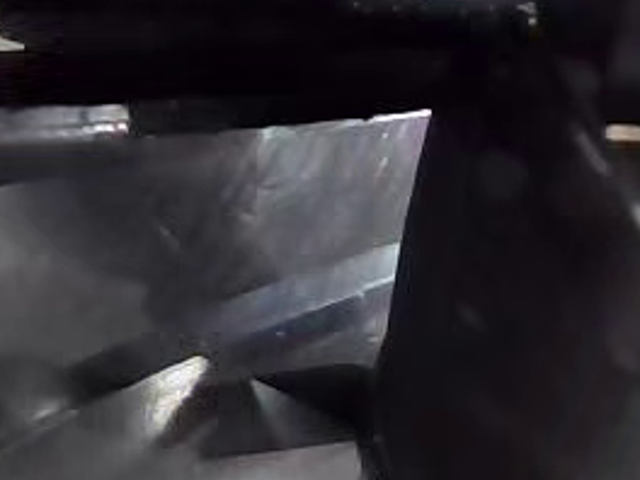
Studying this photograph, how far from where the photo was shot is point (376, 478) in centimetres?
9.3

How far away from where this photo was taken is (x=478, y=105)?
0.064 m

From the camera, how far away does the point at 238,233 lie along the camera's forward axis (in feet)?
0.285

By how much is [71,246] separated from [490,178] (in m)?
0.045

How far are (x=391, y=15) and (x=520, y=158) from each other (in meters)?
0.019

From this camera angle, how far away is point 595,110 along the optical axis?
0.055 meters

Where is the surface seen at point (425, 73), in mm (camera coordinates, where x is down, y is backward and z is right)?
(-17, -76, 11)

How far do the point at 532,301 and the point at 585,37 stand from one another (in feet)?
0.069

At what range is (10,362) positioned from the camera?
0.085 metres

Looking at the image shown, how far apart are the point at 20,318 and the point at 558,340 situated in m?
0.058

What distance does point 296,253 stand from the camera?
0.308ft

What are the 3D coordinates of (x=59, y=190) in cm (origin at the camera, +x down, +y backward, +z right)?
(-0.5, -7.3, -2.7)

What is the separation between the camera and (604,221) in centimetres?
5.3

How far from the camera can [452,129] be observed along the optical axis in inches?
2.68

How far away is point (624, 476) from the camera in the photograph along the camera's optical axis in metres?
0.063

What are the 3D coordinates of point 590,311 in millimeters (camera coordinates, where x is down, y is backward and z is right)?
(5, -56, 20)
